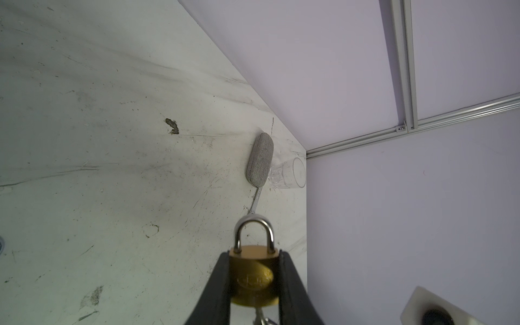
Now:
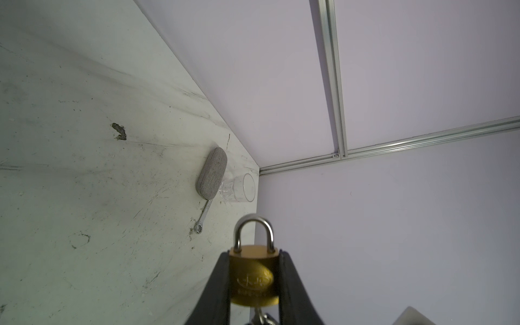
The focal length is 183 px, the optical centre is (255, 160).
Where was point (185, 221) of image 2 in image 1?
[239, 209]
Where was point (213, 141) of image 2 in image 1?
[258, 127]
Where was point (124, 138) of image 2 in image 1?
[177, 132]
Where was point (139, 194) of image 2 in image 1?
[195, 185]
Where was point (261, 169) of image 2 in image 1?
[308, 152]
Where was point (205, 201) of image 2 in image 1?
[256, 188]
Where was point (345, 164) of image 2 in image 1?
[414, 137]
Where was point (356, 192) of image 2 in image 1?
[431, 170]
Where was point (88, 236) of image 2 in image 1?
[157, 227]
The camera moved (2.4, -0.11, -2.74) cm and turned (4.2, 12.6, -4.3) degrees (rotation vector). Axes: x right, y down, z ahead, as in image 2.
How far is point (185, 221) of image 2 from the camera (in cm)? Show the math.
In image 1: (239, 209)
Lens distortion: small
With the camera's turn undone = (239, 209) rotated by (-4.2, -12.6, 4.3) degrees = (192, 223)
Shift in x = 192 - 185 = 7 px, too small to triangulate
Depth ~ 43.3 cm
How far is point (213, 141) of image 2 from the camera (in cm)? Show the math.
In image 1: (258, 127)
Lens distortion: small
With the camera's turn undone = (258, 127) rotated by (-4.2, -12.6, 4.3) degrees = (219, 139)
Shift in x = 219 - 213 = 6 px, too small to triangulate
Depth ~ 58.8 cm
